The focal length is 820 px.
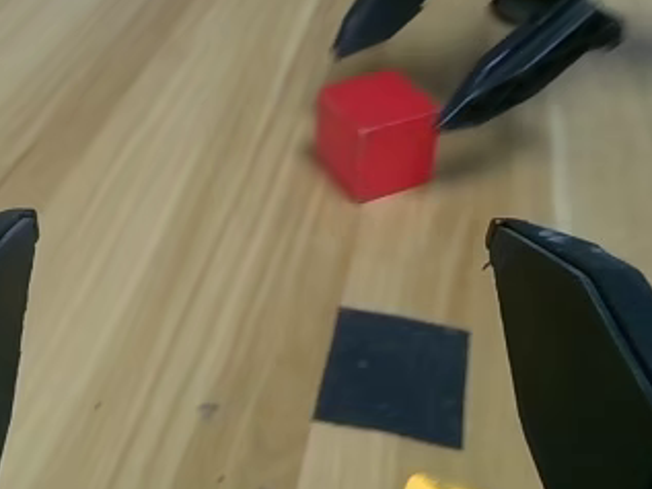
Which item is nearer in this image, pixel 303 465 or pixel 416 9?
pixel 303 465

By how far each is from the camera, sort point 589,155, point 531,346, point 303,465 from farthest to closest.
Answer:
point 589,155, point 303,465, point 531,346

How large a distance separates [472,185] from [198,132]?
0.13 metres

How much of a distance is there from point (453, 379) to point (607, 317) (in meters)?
0.19

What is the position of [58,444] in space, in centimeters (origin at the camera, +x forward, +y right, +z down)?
(25.3, -8.5, 6.4)

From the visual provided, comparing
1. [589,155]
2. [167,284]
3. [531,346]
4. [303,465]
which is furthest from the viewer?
[589,155]

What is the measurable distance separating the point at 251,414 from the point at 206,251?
0.08 m

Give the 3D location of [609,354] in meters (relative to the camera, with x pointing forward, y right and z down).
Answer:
(0.093, 0.030, 0.012)

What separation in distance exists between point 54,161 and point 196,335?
0.438 feet

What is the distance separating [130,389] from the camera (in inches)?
10.72

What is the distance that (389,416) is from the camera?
27.1 cm

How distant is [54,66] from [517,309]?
0.39 m

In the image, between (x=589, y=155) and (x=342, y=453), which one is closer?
(x=342, y=453)

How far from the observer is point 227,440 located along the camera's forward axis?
26.0 centimetres

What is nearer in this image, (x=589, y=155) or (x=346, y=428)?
(x=346, y=428)

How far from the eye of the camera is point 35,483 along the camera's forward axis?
0.791 feet

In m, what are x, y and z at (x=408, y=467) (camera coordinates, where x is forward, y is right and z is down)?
(0.257, 0.024, 0.068)

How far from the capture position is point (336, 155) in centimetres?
36.0

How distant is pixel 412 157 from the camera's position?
35.5 cm

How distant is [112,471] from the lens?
0.25 m

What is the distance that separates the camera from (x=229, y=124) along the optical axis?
0.40 metres

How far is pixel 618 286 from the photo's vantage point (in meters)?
0.10

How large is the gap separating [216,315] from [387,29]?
17.5 centimetres
